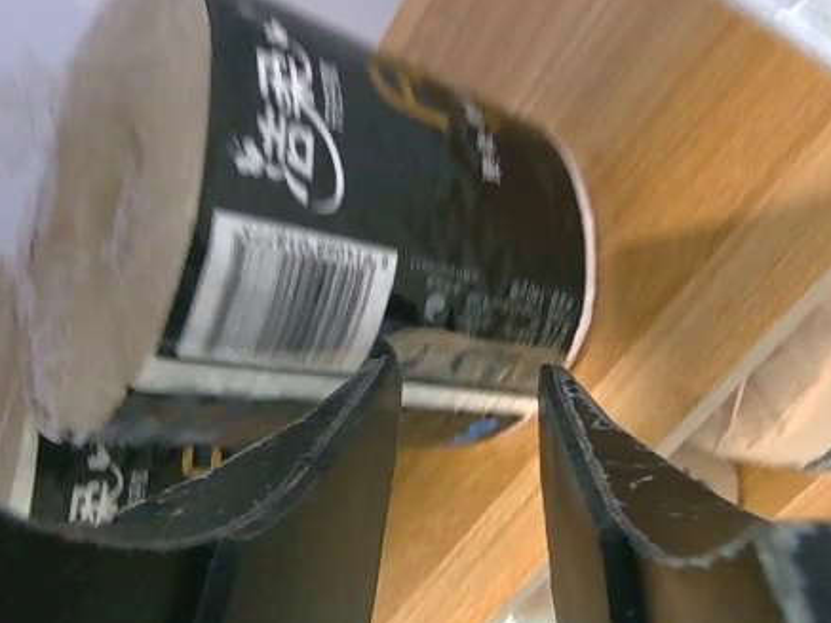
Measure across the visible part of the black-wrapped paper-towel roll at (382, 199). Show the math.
Real size: about 12.4 cm
Edge pixels: (49, 196), (587, 202)
Size in pixels = sqrt((587 - 49)^2 + (202 - 196)^2) = 538 px
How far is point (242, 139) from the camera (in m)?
0.121
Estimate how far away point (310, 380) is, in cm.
14.1
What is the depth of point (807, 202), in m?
0.153
